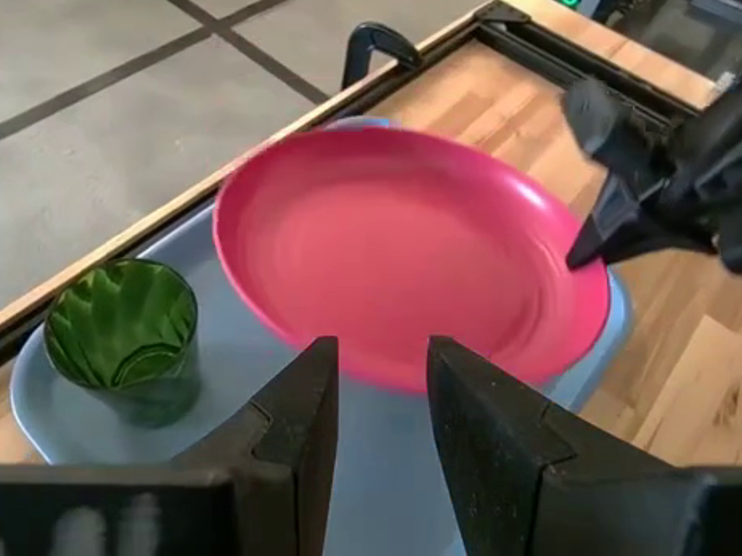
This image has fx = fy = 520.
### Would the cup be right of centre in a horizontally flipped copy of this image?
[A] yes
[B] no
A

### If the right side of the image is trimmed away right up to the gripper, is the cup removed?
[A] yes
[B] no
B

